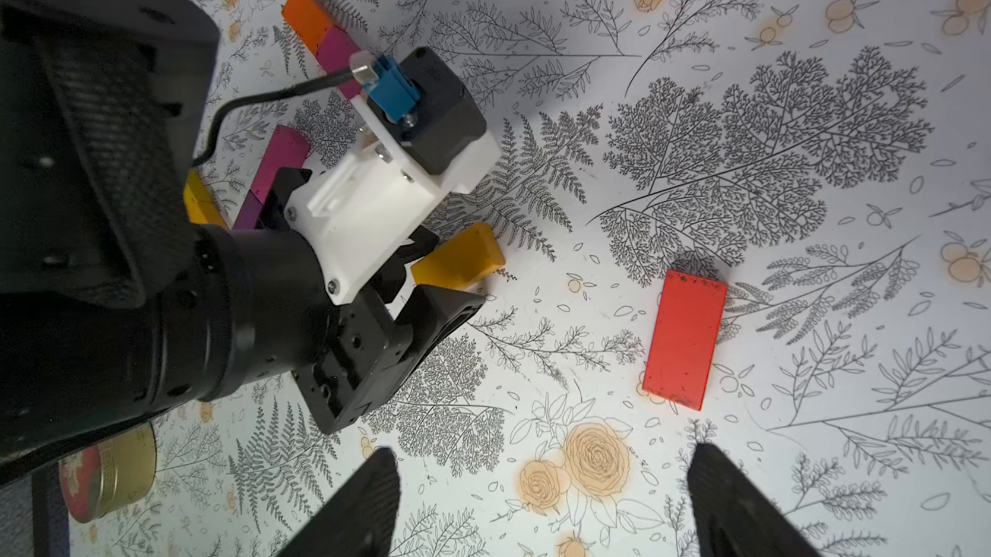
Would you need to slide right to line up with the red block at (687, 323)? Yep.
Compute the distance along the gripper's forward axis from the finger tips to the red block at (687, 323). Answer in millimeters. Measured along the approach axis, the fingertips are short of the red block at (687, 323) by 98 millimeters.
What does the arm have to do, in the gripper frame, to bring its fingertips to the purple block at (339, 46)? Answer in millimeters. The fingertips will meet the purple block at (339, 46) after a gripper-frame move of 157 millimeters left, 76 millimeters up and 272 millimeters forward.
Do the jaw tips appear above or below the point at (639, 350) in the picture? The jaw tips appear below the point at (639, 350) in the picture.
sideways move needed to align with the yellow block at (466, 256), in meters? The off-center distance of the yellow block at (466, 256) from the gripper centerline is 0.05 meters left.
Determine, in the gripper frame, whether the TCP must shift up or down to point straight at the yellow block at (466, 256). To aim directly at the yellow block at (466, 256), the end effector must shift, in its own frame, down.
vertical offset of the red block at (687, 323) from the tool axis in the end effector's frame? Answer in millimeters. The TCP, moving up or down in the gripper's frame to center on the red block at (687, 323), needs to go 35 millimeters down.
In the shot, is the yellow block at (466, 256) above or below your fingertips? In the shot, the yellow block at (466, 256) is above the fingertips.
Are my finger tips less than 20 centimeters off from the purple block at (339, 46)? Nope.
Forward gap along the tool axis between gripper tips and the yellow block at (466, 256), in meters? The axial distance from the jaws to the yellow block at (466, 256) is 0.16 meters.
